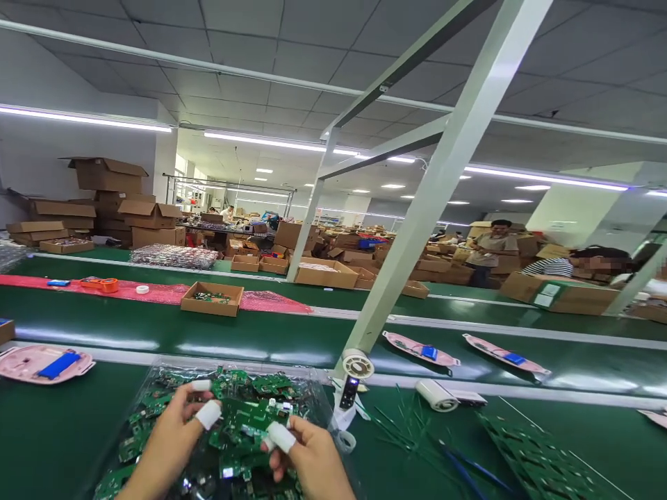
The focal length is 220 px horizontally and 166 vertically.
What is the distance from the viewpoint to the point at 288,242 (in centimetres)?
311.1

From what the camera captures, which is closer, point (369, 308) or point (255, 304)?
point (369, 308)

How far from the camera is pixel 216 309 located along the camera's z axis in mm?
694

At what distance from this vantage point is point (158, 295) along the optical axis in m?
0.714

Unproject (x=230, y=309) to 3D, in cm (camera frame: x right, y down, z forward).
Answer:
(-36.1, 29.2, 72.3)

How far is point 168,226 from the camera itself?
2123 millimetres

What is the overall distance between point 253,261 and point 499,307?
2.062 m

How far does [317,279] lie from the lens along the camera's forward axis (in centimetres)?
129.2

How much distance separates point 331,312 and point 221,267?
2.411 feet

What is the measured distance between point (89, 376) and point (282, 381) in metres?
0.413

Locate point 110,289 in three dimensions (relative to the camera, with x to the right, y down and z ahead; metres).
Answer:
(-0.858, 0.213, 0.621)

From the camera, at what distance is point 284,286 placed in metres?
1.217

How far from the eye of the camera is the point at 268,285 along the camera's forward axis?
1.186 metres

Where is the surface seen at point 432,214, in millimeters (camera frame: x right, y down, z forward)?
(164, -85, 497)

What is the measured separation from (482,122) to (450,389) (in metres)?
0.751

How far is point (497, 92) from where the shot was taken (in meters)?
0.444

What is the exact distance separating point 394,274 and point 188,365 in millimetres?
536

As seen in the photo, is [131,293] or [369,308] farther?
[131,293]

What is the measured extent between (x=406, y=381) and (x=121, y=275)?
135.4 cm

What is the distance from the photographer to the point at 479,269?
232.44 inches
